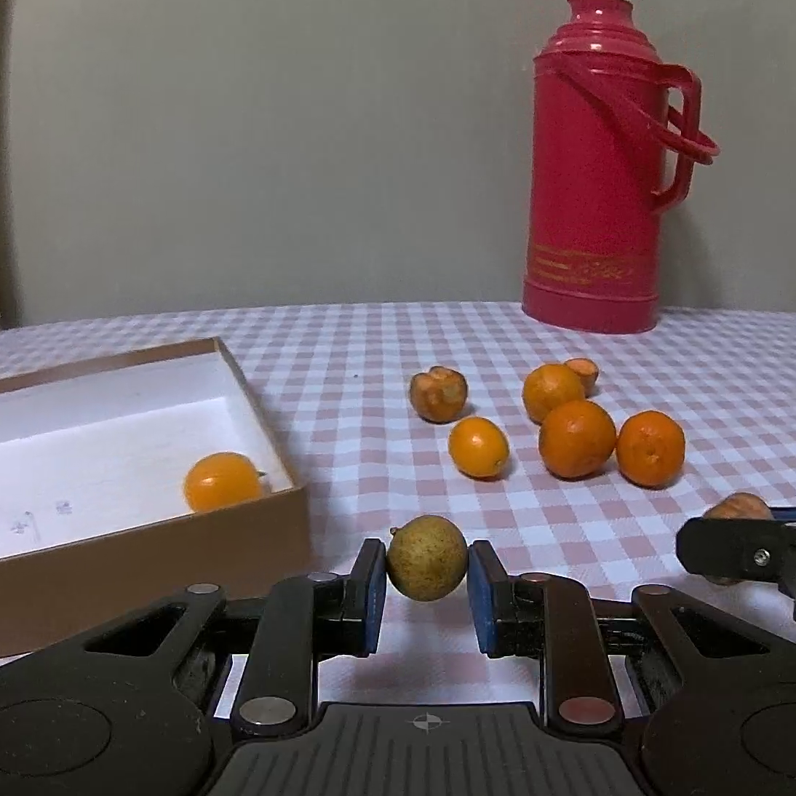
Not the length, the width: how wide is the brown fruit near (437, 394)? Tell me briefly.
Around 3.6 cm across.
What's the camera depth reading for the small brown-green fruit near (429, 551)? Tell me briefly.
Close to 14.1 cm.
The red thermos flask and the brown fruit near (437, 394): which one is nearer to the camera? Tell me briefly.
It's the brown fruit.
